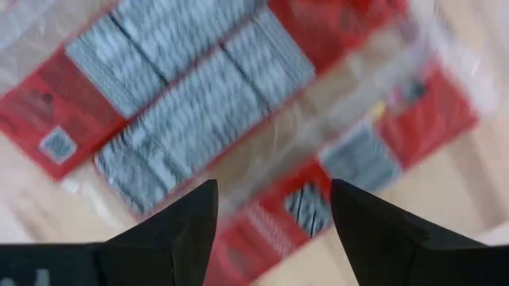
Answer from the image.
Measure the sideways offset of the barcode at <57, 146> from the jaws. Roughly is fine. left 11cm
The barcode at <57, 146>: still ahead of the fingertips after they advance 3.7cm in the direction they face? no
